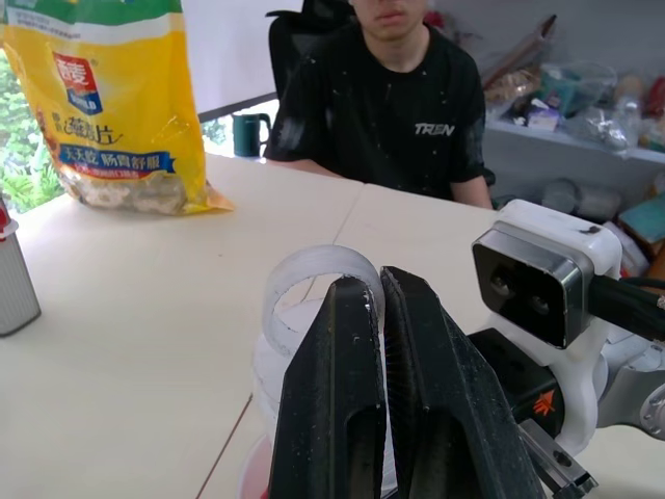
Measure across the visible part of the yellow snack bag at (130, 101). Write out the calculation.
Real size ≈ 16.9 cm
Opposite edges: (39, 125), (192, 86)
Apparent size = √((192 - 39)² + (125 - 86)²) = 158 px
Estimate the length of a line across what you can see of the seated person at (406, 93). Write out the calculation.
Real size ≈ 43.2 cm
Opposite edges: (294, 71), (484, 110)
Apparent size = √((484 - 294)² + (110 - 71)²) = 194 px
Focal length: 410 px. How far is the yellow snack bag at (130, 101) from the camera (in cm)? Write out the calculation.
Distance = focal length · real size / apparent size = 410 · 16.9 / 158 = 43.9 cm
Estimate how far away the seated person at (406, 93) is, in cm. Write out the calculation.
Distance = focal length · real size / apparent size = 410 · 43.2 / 194 = 91.3 cm
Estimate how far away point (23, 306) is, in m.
0.327
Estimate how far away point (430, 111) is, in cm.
88.8
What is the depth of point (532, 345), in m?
0.169
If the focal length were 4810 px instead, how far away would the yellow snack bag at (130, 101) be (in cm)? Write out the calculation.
Distance = focal length · real size / apparent size = 4810 · 16.9 / 158 = 514.5 cm
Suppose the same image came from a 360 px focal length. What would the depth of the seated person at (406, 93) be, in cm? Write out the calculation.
Distance = focal length · real size / apparent size = 360 · 43.2 / 194 = 80.2 cm
